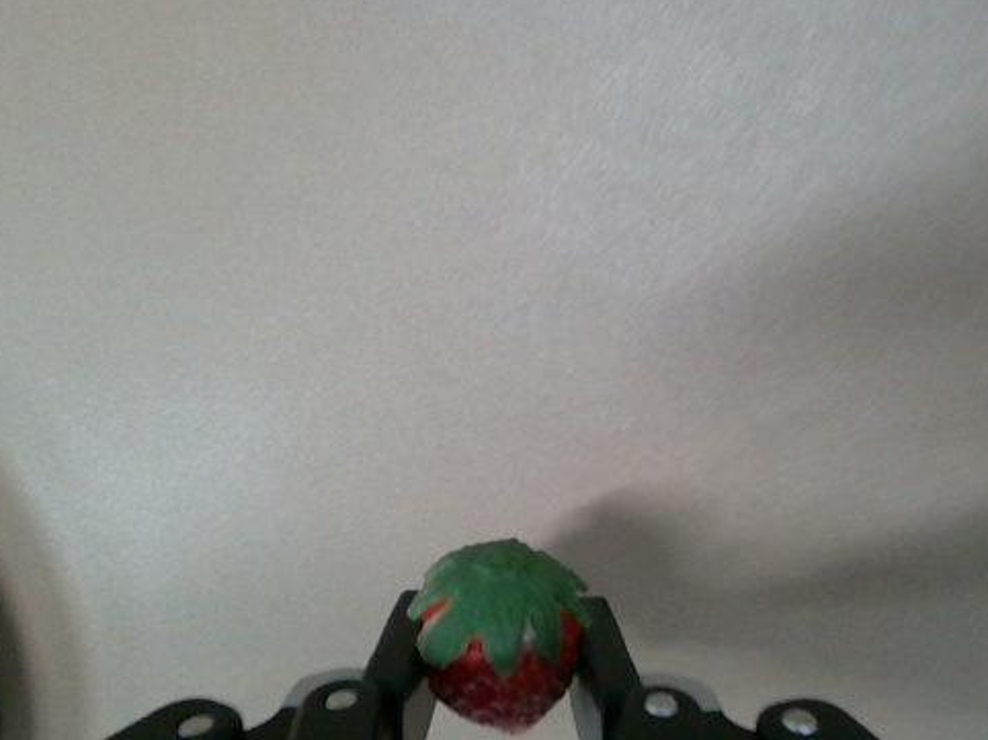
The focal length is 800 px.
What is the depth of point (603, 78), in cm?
15.8
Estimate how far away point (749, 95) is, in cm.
14.8
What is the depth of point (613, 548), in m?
0.18
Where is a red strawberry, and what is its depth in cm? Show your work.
Pixel: (501, 644)
Edges: (456, 711), (536, 552)
Size in pixels = sqrt((536 - 456)^2 + (711 - 552)^2) = 178 px
Physical size ≈ 3.1 cm
Depth = focal length * physical size / size in pixels = 800 * 3.1 / 178 = 13.9 cm
